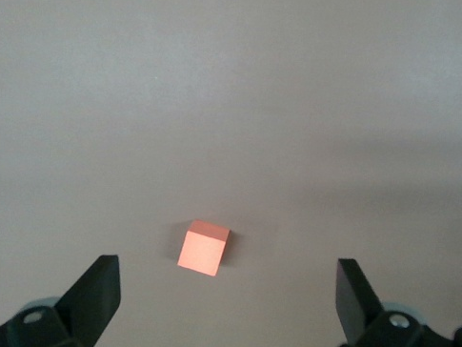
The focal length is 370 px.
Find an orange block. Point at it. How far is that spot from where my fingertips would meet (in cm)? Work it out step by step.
Where the fingertips would meet: at (228, 278), depth ≈ 16.4 cm
Orange block: at (201, 255), depth ≈ 58.3 cm
Ahead = object depth - fingertip depth = 58.3 - 16.4 = 41.9 cm
Right of the fingertips ≈ -6.9 cm
Down from the fingertips ≈ 12.3 cm
Distance = sqrt(ahead^2 + right^2 + down^2) = sqrt(41.9^2 + (-6.9)^2 + 12.3^2) = 44.2 cm
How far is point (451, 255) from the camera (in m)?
0.622
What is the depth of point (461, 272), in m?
0.624
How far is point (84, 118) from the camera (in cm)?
62.2
